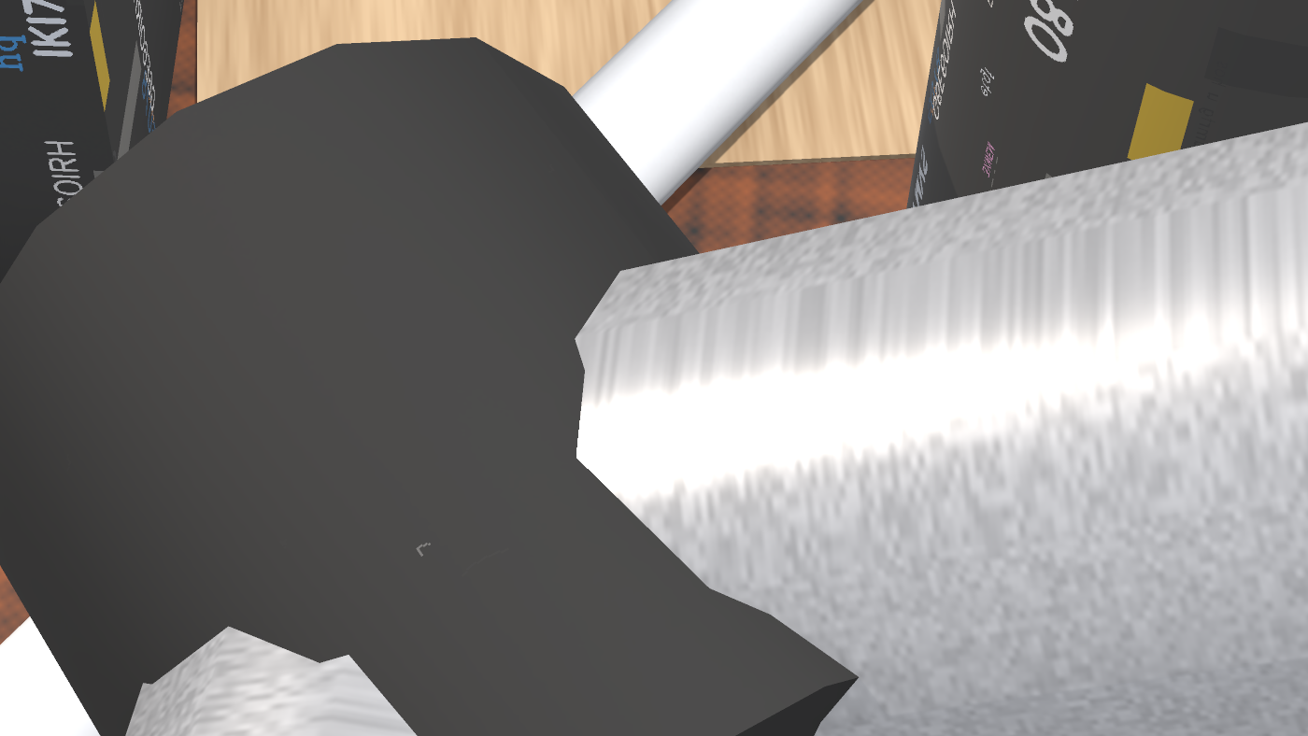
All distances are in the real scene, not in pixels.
straight-line distance the spot at column 20, row 366 to the spot at column 130, row 548: 2.7 centimetres
camera depth of the spot at column 873, row 420: 26.9 centimetres
the spot at column 643, row 551 depth (from camera): 27.6 centimetres
direct distance the spot at column 928, row 375–the spot at column 643, row 551: 3.3 centimetres
farther from viewpoint the spot at column 130, row 548 vs the spot at column 912, row 89: the spot at column 912, row 89
distance the spot at column 912, row 89 to the spot at column 222, row 387: 26.4 centimetres
distance from camera to the spot at column 222, row 387: 29.2 centimetres
camera depth of the spot at column 928, row 375: 26.9 centimetres
